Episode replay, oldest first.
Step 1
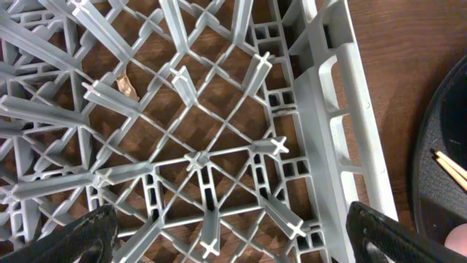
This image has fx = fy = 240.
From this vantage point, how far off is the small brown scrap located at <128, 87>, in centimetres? 23.4 cm.
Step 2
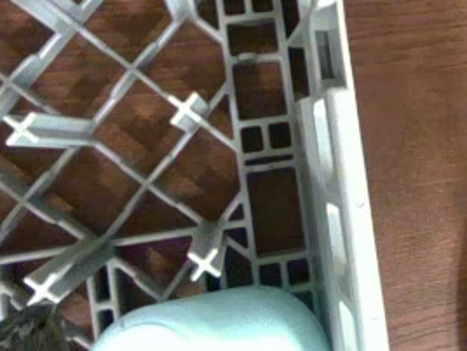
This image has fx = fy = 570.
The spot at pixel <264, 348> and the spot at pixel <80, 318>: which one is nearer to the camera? The spot at pixel <264, 348>.
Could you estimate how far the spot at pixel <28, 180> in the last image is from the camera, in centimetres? 29.7 cm.
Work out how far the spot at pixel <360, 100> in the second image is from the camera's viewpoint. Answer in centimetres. 29.4 cm.
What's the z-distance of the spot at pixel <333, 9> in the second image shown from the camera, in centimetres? 19.3 cm.
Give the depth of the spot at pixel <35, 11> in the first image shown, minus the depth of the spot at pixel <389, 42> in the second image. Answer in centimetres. -7.0 cm.
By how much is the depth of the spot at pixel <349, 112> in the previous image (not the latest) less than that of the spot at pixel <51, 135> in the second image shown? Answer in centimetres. 7.0 cm.
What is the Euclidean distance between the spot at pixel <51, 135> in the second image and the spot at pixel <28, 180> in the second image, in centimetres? 8.5 cm.
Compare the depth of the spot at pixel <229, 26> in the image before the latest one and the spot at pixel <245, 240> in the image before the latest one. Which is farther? The spot at pixel <229, 26> in the image before the latest one.
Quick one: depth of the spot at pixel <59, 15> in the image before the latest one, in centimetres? 22.1 cm.
